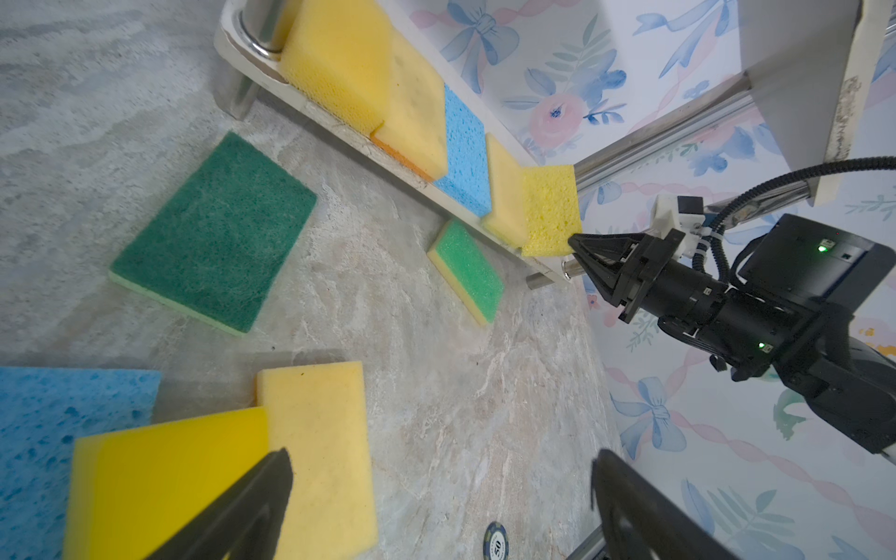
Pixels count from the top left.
- If the gripper must move away from the pale yellow sponge located at (337, 51), should it shift right or left in this view?
- right
- Reading the photo as a north-up map, which of the blue sponge located at (465, 183) or the pale yellow sponge located at (337, 51) would you reach first when walking in from its northern edge?
- the pale yellow sponge
- Is it untrue that the bright yellow sponge located at (552, 206) is not left of the pale yellow sponge located at (337, 51)?
- no
- If a line-scan sensor read this frame column by column starting from the right edge, which would it capture first, the green sponge located at (206, 257) or the bright yellow sponge located at (552, 206)?
- the bright yellow sponge
